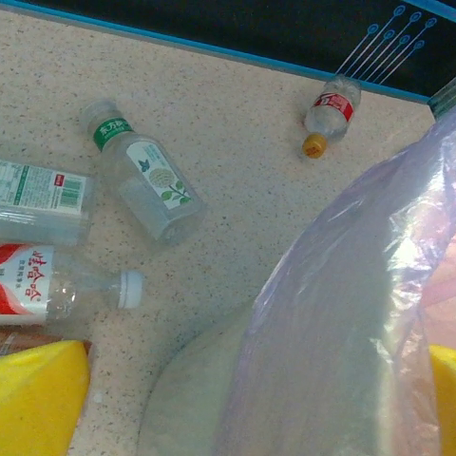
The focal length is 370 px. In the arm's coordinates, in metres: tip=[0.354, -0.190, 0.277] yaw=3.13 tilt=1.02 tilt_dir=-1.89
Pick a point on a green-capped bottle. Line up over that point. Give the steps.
Green-capped bottle: at (141, 175)
Spot straight below the gripper: (103, 398)
Error right in the picture: about -0.007 m (measured parallel to the ground, though from here the point appears right of the landing spot)
Error up in the picture: about 0.183 m
Picture right, in the arm's axes = (cos(yaw), sin(yaw)) = (cos(3.13), sin(3.13)) = (-1.000, 0.012)
Picture up, in the arm's axes = (-sin(yaw), cos(yaw)) = (-0.012, -1.000)
Move = error right * picture right + error up * picture up = -0.007 * (-1.000, 0.012) + 0.183 * (-0.012, -1.000) = (0.005, -0.183) m
New position = tip + move = (0.354, -0.190) + (0.005, -0.183) = (0.359, -0.373) m
Distance to move = sqrt(0.005^2 + (-0.183)^2) = 0.183 m
Lined up before moving (within 0.02 m)? 0.183 >= 0.02, so no
